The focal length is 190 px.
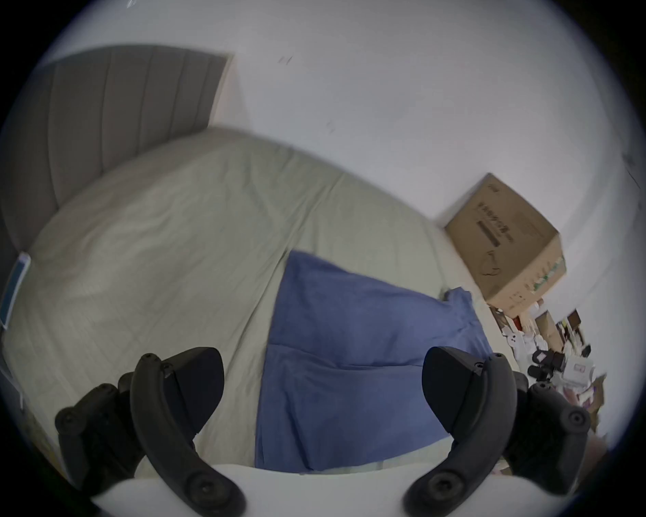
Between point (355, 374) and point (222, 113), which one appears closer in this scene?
point (355, 374)

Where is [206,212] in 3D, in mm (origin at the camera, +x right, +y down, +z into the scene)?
(-232, -92, 336)

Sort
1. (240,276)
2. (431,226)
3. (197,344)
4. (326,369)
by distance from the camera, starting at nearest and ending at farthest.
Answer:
(197,344), (326,369), (240,276), (431,226)

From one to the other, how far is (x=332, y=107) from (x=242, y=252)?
0.815 metres

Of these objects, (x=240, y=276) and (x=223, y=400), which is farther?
(x=240, y=276)

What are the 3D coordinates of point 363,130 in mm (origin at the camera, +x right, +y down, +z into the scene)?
(194, -610, 788)

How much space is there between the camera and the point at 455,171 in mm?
868

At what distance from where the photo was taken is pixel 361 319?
0.324 metres

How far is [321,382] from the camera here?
22.2cm

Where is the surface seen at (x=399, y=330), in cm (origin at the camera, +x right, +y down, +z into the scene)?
(14.8, 13.8, 34.1)

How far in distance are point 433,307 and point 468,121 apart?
3.253 feet

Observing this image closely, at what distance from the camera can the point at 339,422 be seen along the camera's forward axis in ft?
0.616

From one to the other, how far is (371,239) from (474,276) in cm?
71.5

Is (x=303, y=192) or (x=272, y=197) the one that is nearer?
(x=272, y=197)

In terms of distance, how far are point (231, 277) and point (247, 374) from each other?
0.143m

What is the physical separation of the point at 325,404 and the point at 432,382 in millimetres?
191

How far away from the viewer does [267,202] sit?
44.2 centimetres

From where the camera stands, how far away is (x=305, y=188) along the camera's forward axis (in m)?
0.577

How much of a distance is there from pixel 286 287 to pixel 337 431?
0.743ft

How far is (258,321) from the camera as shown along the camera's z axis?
0.248 metres

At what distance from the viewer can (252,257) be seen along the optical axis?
0.317 meters

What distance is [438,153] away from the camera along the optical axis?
81.6cm

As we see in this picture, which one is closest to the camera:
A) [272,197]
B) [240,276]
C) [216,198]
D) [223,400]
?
[223,400]
